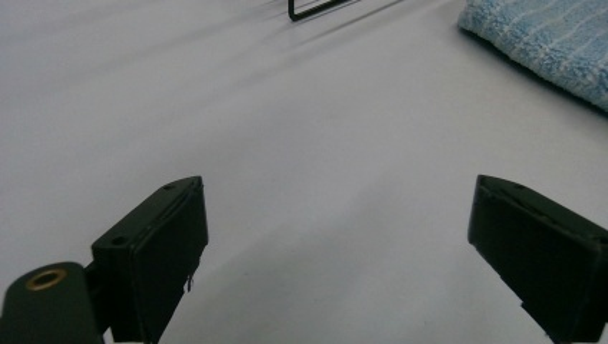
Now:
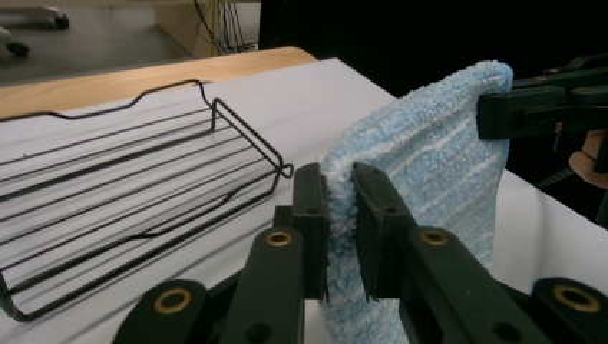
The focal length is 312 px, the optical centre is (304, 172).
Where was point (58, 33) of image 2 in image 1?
out of view
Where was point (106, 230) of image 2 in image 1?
out of view
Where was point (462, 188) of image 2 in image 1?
out of view
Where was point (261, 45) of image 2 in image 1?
out of view
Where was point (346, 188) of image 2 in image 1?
moved
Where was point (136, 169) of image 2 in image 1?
out of view
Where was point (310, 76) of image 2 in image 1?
out of view
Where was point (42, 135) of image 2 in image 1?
out of view
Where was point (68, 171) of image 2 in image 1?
out of view
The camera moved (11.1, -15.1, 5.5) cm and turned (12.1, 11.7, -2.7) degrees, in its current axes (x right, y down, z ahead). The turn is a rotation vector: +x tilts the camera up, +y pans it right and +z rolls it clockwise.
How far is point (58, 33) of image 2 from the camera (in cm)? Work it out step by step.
Same point in image 1: out of view, so can't triangulate
Depth by eye ≈ 155.1 cm
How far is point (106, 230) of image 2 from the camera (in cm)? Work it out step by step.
Same point in image 1: out of view, so can't triangulate
Depth by eye ≈ 23.9 cm
